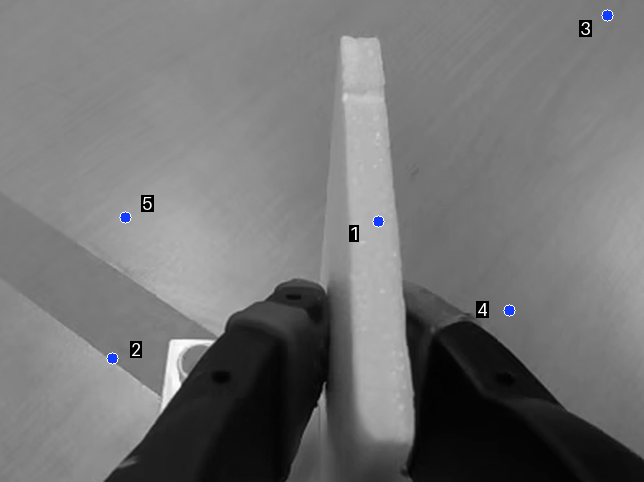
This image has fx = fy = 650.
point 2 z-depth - 146 mm.
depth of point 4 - 156 mm.
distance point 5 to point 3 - 172 mm.
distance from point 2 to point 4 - 94 mm.
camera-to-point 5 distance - 169 mm.
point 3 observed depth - 225 mm.
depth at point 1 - 91 mm.
